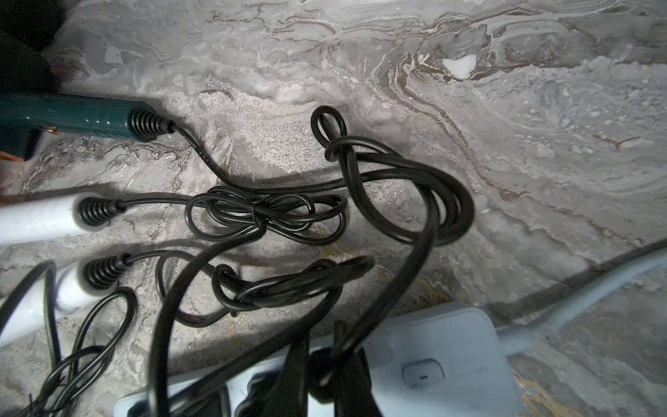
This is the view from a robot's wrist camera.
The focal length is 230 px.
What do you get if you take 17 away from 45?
28
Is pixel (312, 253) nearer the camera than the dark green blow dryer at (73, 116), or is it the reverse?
pixel (312, 253)
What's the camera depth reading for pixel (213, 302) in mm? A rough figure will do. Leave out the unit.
176
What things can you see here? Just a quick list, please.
Power strip, black cords, a dark green handle, two white handles, marbled surface
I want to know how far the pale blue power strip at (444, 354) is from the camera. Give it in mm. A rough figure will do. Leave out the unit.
112
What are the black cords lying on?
The black cords are lying on a grey marbled surface.
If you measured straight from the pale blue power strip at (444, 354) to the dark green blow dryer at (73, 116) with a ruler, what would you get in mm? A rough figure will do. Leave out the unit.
331
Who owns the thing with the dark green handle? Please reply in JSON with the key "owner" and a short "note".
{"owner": null, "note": "The photo can't show who owns it."}
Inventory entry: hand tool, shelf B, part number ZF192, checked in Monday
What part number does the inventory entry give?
ZF192
